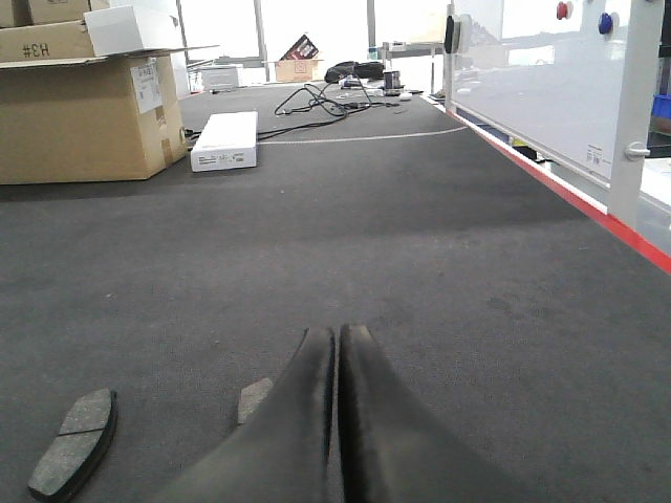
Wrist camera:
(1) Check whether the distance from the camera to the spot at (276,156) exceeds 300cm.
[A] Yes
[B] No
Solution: [B] No
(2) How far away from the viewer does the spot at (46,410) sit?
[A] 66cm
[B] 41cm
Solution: [B] 41cm
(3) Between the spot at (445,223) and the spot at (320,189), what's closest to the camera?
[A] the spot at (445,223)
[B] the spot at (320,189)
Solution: [A] the spot at (445,223)
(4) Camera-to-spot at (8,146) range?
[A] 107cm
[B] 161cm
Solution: [A] 107cm
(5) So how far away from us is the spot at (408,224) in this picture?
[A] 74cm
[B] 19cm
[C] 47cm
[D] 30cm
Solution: [A] 74cm
